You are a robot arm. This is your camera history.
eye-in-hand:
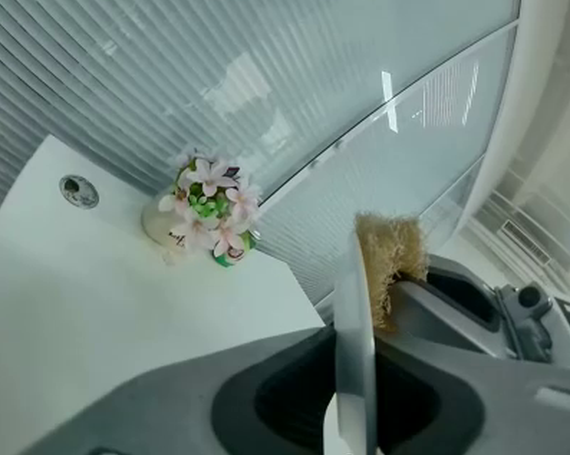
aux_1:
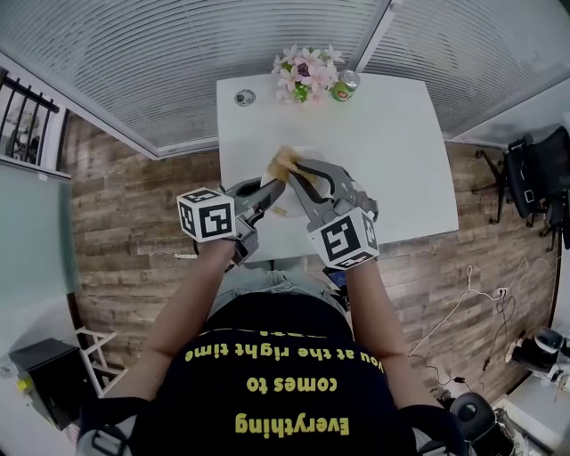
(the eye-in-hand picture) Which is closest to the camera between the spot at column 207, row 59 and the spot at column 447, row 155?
The spot at column 207, row 59
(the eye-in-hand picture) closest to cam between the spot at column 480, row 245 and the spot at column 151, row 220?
The spot at column 151, row 220
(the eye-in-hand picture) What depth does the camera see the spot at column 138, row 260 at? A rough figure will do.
Approximately 317 mm
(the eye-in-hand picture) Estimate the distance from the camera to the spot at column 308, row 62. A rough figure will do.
Approximately 422 mm
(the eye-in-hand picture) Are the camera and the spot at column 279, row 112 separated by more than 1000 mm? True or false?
False
